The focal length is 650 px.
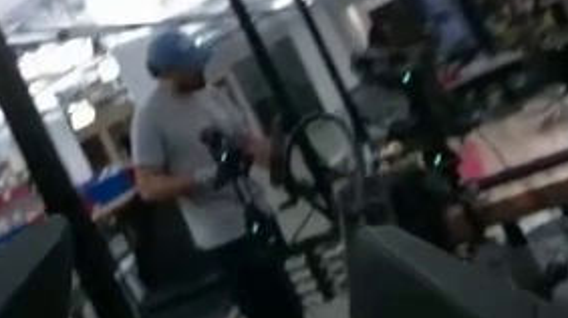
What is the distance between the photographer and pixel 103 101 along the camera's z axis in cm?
523.1

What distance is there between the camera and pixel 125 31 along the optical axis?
535.2cm

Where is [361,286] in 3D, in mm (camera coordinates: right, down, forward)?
(11, 19, 104)

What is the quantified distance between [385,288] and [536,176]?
1.937 metres

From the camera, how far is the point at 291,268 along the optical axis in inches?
86.75

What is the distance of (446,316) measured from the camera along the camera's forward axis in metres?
0.082

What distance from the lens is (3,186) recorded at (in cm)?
484.2

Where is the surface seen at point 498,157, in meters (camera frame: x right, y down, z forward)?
(0.659, -0.007, 2.239)

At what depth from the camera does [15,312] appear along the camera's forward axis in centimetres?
7.1

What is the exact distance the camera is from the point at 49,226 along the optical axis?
0.094 meters

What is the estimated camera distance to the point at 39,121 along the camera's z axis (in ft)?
2.448

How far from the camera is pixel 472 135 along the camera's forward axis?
107.57 inches

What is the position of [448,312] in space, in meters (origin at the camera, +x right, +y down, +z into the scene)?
(0.018, 0.018, 0.082)
